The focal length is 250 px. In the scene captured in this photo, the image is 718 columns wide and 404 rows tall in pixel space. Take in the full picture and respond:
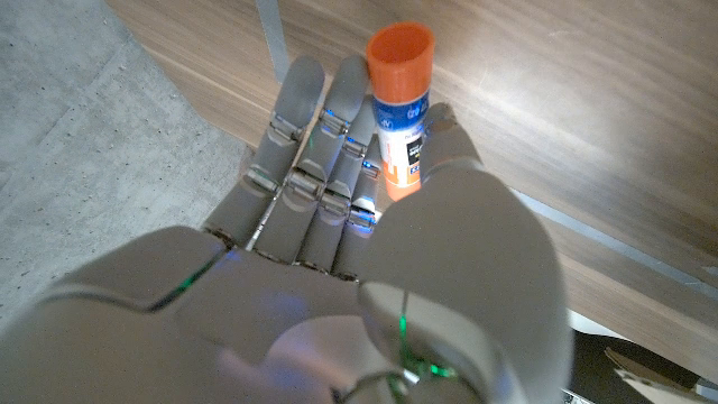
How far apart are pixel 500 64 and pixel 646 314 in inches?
17.46

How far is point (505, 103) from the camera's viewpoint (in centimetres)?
16.2

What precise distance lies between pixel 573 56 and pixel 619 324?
548 millimetres

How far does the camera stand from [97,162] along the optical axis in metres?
0.344

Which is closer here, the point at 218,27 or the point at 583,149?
the point at 583,149

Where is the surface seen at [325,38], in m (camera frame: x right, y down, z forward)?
(-0.021, -0.114, 0.181)

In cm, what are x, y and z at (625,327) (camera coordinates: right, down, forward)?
(47.6, 19.3, 43.6)

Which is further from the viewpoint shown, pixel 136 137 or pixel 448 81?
pixel 136 137

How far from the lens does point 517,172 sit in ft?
0.698

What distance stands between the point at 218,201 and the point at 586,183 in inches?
29.61

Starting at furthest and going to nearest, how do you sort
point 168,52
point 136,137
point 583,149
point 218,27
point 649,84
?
point 136,137
point 168,52
point 218,27
point 583,149
point 649,84

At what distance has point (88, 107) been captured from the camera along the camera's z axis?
1.007 feet

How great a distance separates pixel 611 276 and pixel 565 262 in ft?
0.144

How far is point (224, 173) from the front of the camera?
0.663 meters

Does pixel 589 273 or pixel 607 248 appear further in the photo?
pixel 589 273

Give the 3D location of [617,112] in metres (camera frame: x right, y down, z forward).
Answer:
(0.144, -0.048, 0.136)

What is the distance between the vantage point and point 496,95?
160 millimetres

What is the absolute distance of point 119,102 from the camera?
1.116ft

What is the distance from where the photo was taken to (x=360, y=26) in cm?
16.0

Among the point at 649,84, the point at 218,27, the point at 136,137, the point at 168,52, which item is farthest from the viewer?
the point at 136,137

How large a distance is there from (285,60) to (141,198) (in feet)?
1.320

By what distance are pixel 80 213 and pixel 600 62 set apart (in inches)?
22.17

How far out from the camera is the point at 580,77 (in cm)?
13.0
